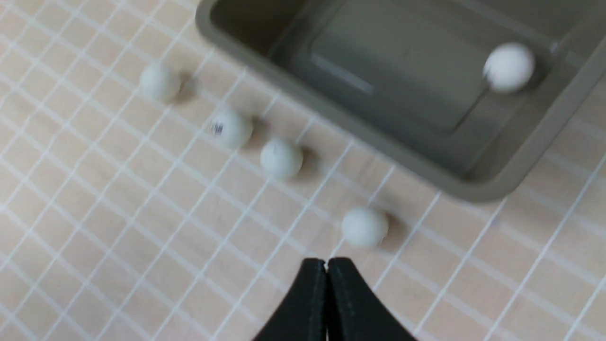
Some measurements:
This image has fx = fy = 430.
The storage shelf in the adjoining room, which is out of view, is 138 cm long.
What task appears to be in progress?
Placing balls into a container
Guess how far the boxed ball at 509,66 is from the lens. Roughly is fine.
37 cm
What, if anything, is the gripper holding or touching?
The gripper does not appear to be holding or touching anything.
Looking at this photo, is pixel 13,107 or pixel 344,101 farther from where the picture was taken?
pixel 13,107
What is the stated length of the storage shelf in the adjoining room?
138 cm
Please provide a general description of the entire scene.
A dark grey container with rounded corners rests on a pale surface patterned with a grid of light lines. One whitish ball is inside the container, and four similar balls lie on the surface outside it. The dark tip of a gripper is visible at the bottom edge of the view.
